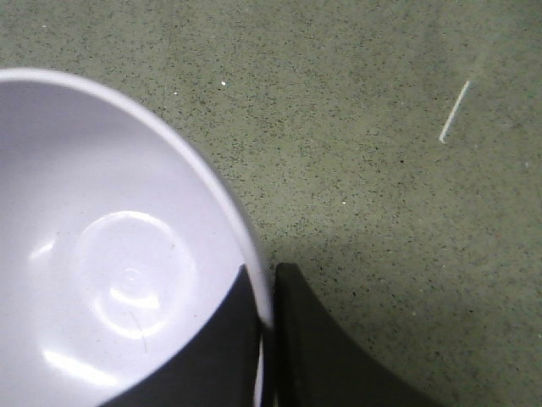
* **point <499, 348>/point <34, 251> closer to camera:** point <34, 251>
* **depth at point <94, 60>:** 48.4 cm
* **more remote of point <352, 142> and point <16, 42>:** point <16, 42>
* **deeper of point <421, 235> and point <174, 90>:** point <174, 90>
* **point <499, 348> to point <34, 251> dist:** 32.0 cm
* **distance from point <174, 90> to point <94, 60>:** 10.7 cm
* **Distance (point <421, 235>, point <352, 142>):** 11.2 cm
